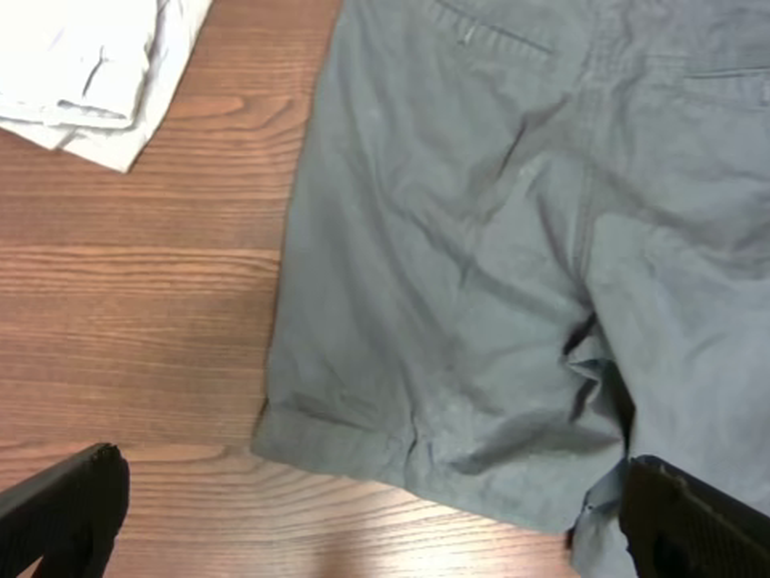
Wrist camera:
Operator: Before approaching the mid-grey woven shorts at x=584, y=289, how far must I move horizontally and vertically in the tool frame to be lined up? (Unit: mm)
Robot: It's 164mm right and 108mm down in the gripper's frame.
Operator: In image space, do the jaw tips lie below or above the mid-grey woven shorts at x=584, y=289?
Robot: In the picture, the jaw tips are below the mid-grey woven shorts at x=584, y=289.
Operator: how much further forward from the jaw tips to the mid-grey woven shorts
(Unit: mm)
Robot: I'd say 299mm.
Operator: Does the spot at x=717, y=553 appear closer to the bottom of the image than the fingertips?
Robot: Yes.
